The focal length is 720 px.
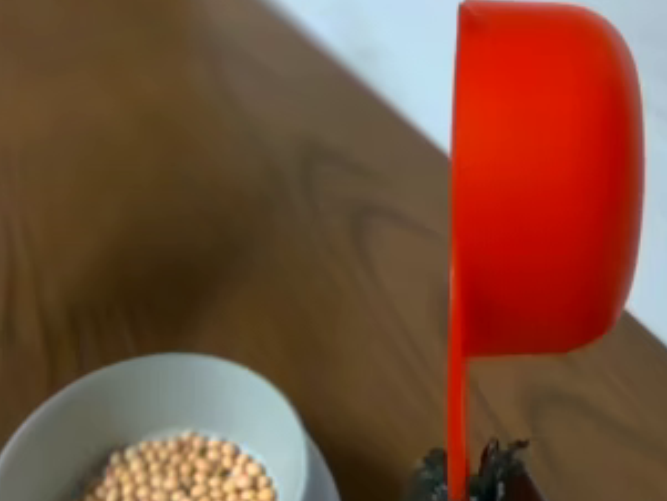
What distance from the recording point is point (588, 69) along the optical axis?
0.107 meters

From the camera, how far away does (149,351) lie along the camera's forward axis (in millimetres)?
450

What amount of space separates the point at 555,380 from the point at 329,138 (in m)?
0.298

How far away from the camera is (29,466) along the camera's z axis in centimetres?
30.7

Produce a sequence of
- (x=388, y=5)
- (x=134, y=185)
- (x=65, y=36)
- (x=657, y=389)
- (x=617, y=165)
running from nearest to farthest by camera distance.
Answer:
(x=617, y=165) < (x=657, y=389) < (x=134, y=185) < (x=388, y=5) < (x=65, y=36)

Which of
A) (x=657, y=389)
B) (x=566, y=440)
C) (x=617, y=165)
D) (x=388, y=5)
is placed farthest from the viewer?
(x=388, y=5)

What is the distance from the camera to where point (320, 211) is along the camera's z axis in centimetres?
55.4

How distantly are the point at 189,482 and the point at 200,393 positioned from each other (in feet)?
0.128

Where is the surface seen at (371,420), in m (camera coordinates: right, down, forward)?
(0.023, 0.097, 0.413)

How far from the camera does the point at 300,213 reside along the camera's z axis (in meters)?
0.551

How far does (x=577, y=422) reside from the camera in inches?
16.16

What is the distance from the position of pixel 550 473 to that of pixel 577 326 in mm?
310

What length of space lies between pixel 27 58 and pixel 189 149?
0.208 meters

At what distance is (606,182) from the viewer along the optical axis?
10.3 centimetres

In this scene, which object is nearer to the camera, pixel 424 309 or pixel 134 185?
pixel 424 309

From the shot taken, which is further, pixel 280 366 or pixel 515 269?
pixel 280 366

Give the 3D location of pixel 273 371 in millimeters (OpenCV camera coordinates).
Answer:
(-34, 72, 440)

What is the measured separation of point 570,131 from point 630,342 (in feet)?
1.308

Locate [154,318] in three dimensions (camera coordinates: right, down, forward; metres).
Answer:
(-0.108, 0.042, 0.470)

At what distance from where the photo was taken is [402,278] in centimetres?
50.1

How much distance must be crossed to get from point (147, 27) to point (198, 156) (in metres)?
0.236

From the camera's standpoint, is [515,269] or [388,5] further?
[388,5]

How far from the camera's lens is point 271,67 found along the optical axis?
0.718m
